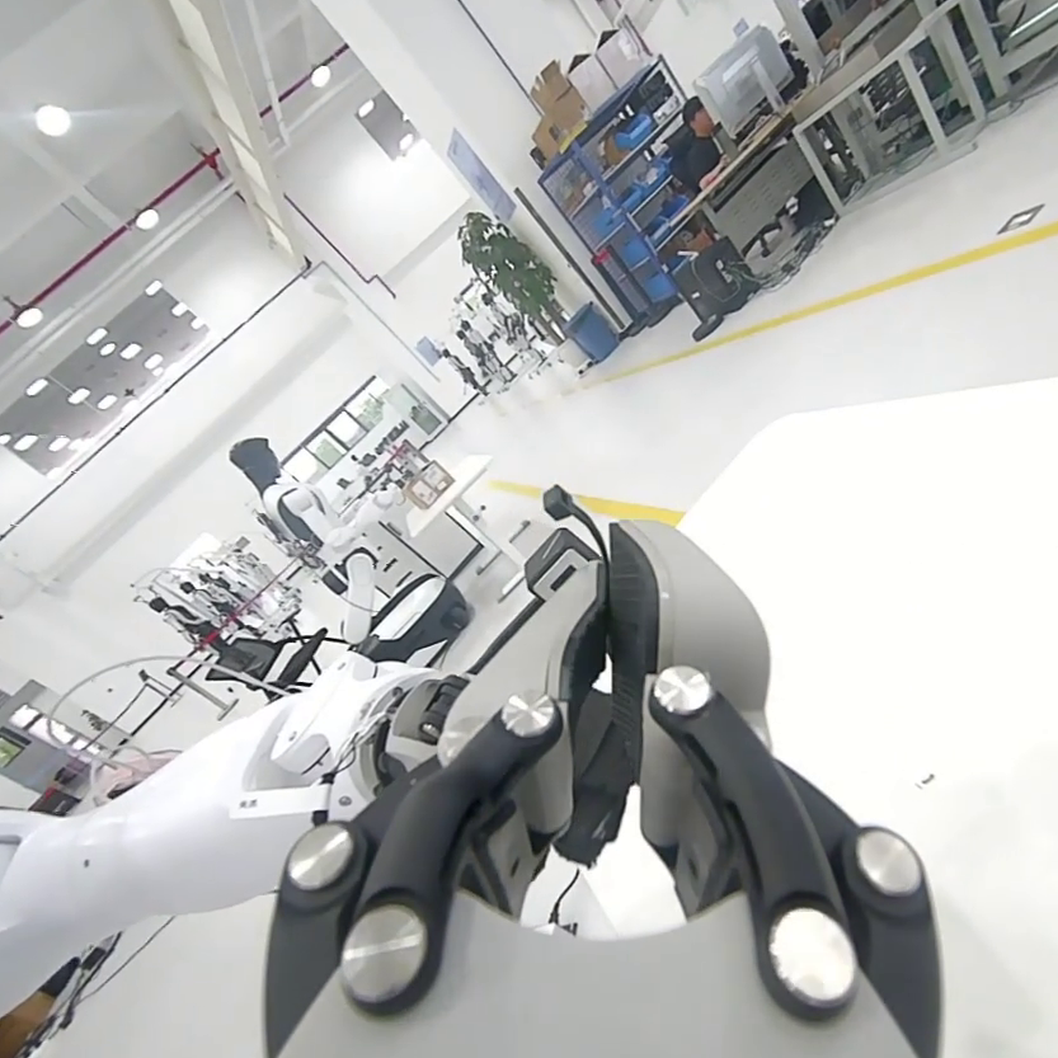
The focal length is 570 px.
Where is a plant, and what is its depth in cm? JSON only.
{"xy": [508, 258], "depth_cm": 489.7}
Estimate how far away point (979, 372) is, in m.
1.718
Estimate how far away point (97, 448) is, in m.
5.534
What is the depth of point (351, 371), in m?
6.376
